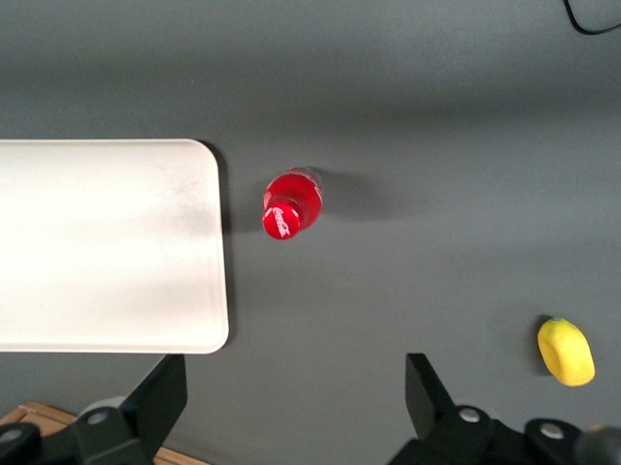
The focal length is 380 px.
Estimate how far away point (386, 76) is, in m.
0.403
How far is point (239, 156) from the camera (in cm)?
42.5
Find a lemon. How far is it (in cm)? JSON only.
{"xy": [564, 346], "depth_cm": 43.1}
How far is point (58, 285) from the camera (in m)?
0.463
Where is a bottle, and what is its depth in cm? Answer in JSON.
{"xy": [292, 198], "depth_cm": 27.5}
